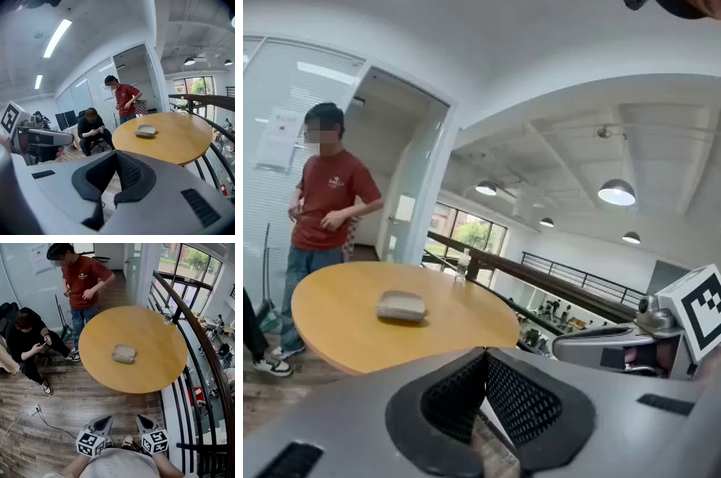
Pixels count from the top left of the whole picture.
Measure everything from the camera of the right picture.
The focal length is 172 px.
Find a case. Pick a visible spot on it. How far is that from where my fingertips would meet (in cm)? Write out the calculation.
Where the fingertips would meet: at (495, 342), depth ≈ 11.0 cm
Case: at (400, 306), depth ≈ 51.9 cm
Forward = object depth − fingertip depth = 51.9 − 11.0 = 40.9 cm
Right of the fingertips ≈ -27.7 cm
Down from the fingertips ≈ 8.9 cm
Total distance = √(forward² + right² + down²) = √(40.9² + (-27.7)² + 8.9²) = 50.2 cm
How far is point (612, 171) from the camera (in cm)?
312.2
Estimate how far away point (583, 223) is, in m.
5.327
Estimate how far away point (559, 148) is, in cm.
308.3
